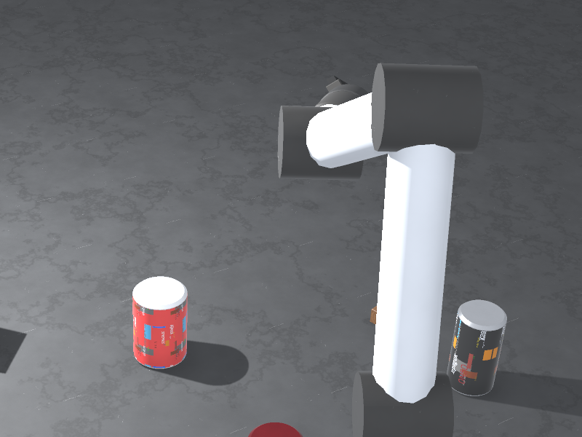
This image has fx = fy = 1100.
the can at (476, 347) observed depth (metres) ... 1.47
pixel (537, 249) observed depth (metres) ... 1.84
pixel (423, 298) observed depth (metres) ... 1.15
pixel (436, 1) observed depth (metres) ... 2.78
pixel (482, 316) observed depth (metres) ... 1.47
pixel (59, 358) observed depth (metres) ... 1.53
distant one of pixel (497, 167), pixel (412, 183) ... pixel (497, 167)
